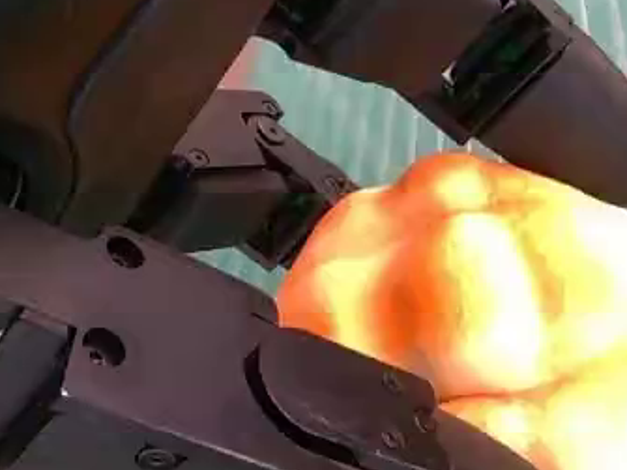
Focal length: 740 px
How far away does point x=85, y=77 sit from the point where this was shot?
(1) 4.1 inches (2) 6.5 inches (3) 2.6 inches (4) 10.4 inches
3
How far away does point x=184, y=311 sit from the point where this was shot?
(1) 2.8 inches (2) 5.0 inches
1
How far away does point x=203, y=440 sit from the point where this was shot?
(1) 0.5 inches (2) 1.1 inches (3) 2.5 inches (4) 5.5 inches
3
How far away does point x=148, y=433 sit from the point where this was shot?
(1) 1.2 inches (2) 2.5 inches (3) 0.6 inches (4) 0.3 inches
2
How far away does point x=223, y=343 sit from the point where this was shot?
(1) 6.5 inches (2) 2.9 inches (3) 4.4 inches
2
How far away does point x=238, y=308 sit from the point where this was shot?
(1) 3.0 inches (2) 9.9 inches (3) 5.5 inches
1
